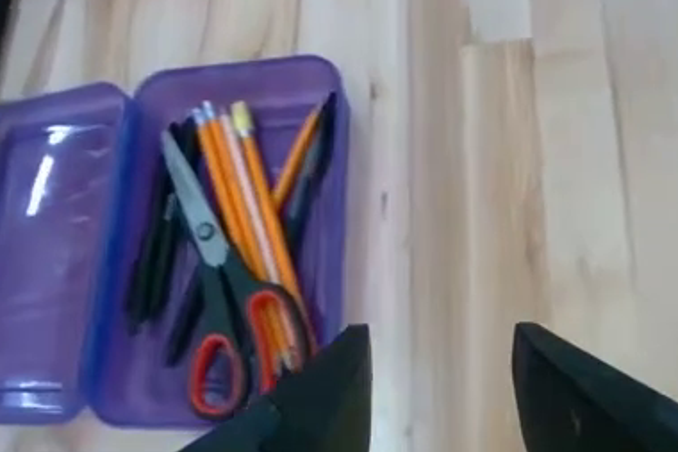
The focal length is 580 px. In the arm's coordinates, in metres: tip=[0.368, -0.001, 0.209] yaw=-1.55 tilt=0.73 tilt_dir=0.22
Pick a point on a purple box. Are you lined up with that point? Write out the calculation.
Purple box: pixel (27, 352)
Going straight down, the gripper lands at: (486, 429)
Error right in the image ≈ -0.284 m
Error up in the image ≈ 0.048 m
Image right, in the arm's axes = (cos(yaw), sin(yaw)) = (cos(-1.55), sin(-1.55)) = (0.021, -1.000)
Image up, in the arm's axes = (-sin(yaw), cos(yaw)) = (1.000, 0.021)
Move = error right × image right + error up × image up = -0.284 × (0.021, -1.000) + 0.048 × (1.000, 0.021) = (0.042, 0.285) m
New position = tip + move = (0.368, -0.001) + (0.042, 0.285) = (0.410, 0.284) m
Length of the move = √(0.042² + 0.285²) = 0.288 m
Lined up (within 0.02 m)? 0.288 ≥ 0.02, so no
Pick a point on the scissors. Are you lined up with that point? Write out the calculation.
Scissors: pixel (231, 297)
Going straight down, the gripper lands at: (486, 429)
Error right in the image ≈ -0.139 m
Error up in the image ≈ 0.071 m
Image right, in the arm's axes = (cos(yaw), sin(yaw)) = (cos(-1.55), sin(-1.55)) = (0.021, -1.000)
Image up, in the arm's axes = (-sin(yaw), cos(yaw)) = (1.000, 0.021)
Move = error right × image right + error up × image up = -0.139 × (0.021, -1.000) + 0.071 × (1.000, 0.021) = (0.068, 0.140) m
New position = tip + move = (0.368, -0.001) + (0.068, 0.140) = (0.436, 0.139) m
Length of the move = √(0.068² + 0.140²) = 0.156 m
Lined up (within 0.02 m)? 0.156 ≥ 0.02, so no
